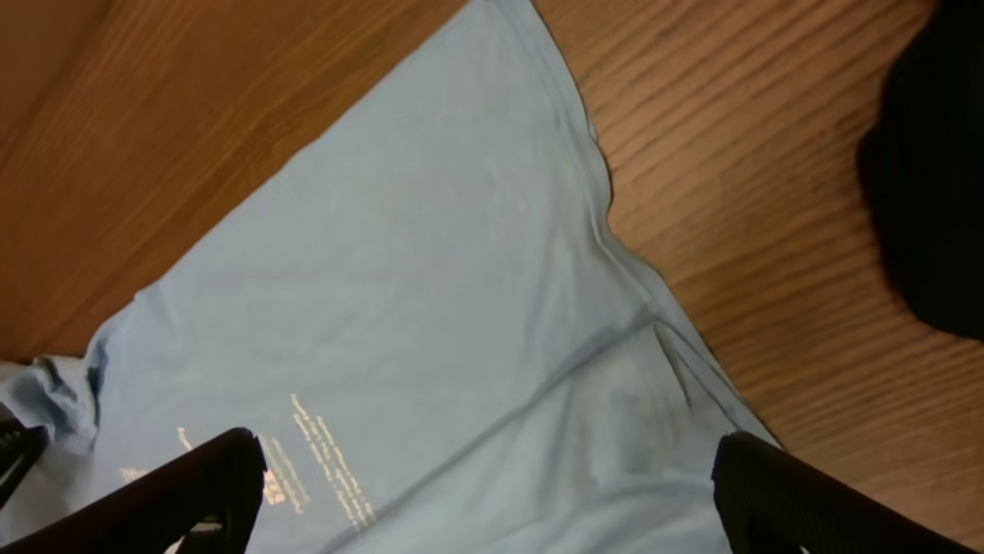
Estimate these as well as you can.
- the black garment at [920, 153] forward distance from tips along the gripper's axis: 0.122 meters
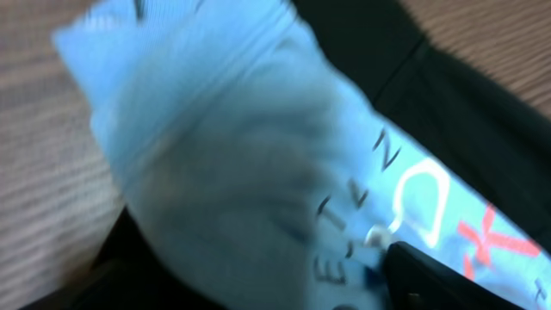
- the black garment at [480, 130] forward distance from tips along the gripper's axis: 0.068 meters
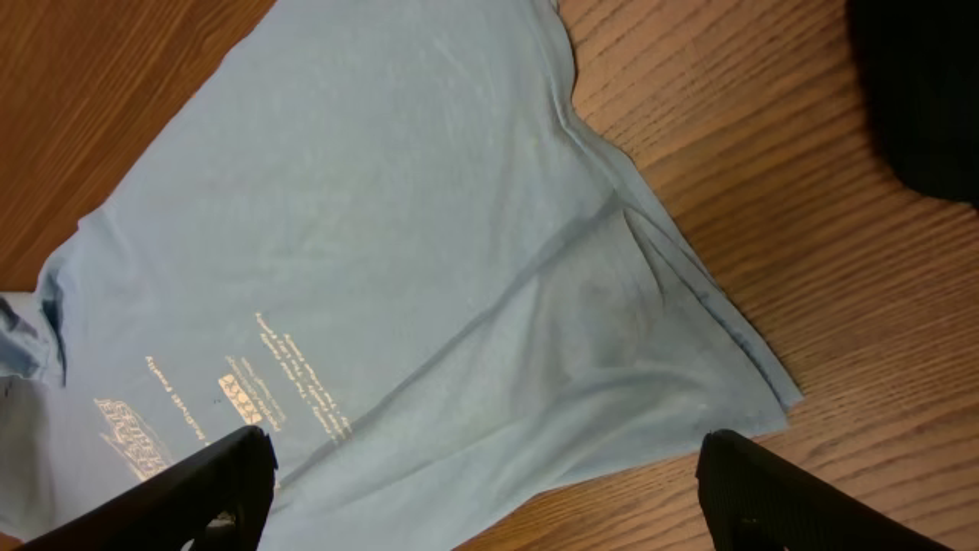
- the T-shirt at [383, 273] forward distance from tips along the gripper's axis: 0.197 meters
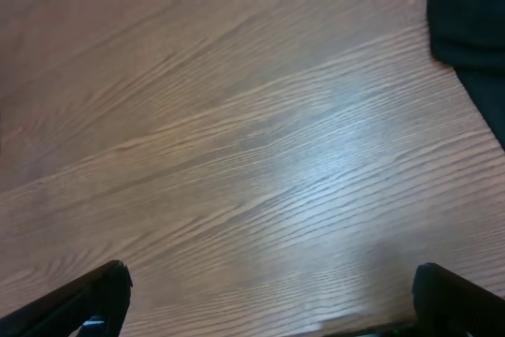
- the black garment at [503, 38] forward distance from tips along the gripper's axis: 0.305 meters
